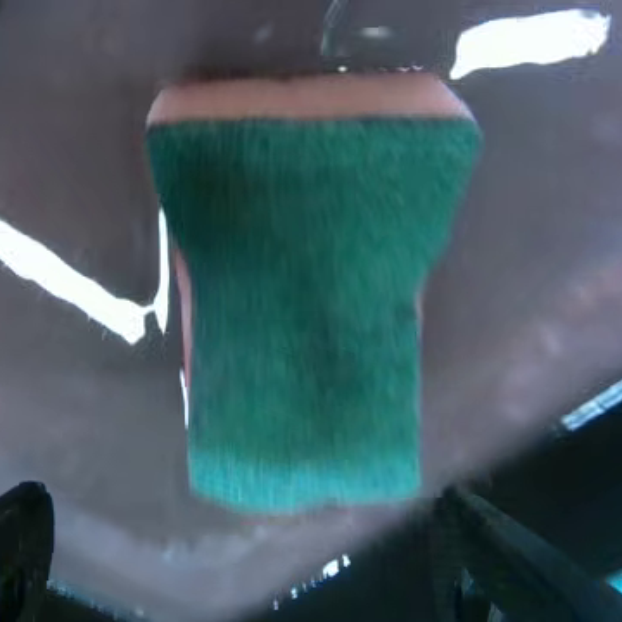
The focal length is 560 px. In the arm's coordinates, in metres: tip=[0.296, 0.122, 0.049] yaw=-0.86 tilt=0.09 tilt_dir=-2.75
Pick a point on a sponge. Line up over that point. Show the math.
Sponge: at (311, 296)
Spot straight below the gripper: (241, 400)
Offset right in the image ~ 0.012 m
Offset up in the image ~ 0.025 m
Image right, in the arm's axes = (cos(yaw), sin(yaw)) = (cos(-0.86), sin(-0.86)) = (0.652, -0.758)
Image up, in the arm's axes = (-sin(yaw), cos(yaw)) = (0.758, 0.652)
Move = offset right * image right + offset up * image up = 0.012 * (0.652, -0.758) + 0.025 * (0.758, 0.652) = (0.027, 0.007) m
New position = tip + move = (0.296, 0.122) + (0.027, 0.007) = (0.323, 0.129) m
Distance to move = sqrt(0.027**2 + 0.007**2) = 0.028 m
Lined up already (within 0.02 m)? 0.028 >= 0.02, so no
